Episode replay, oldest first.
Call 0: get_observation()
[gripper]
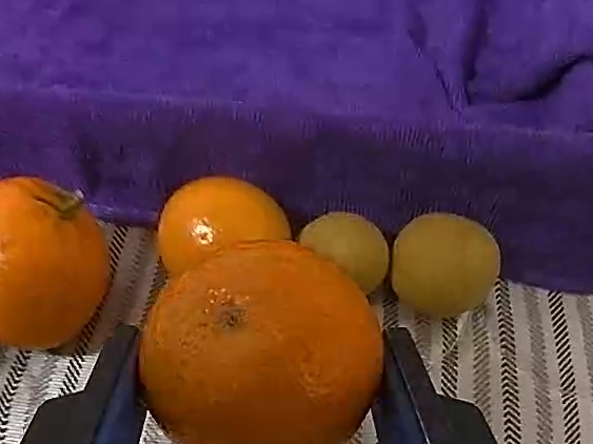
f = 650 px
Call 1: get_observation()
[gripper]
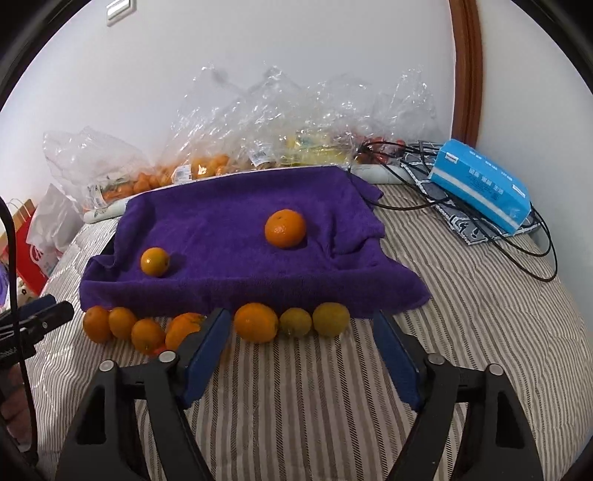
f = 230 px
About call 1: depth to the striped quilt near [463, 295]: 179 mm
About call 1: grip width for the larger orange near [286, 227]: 44 mm
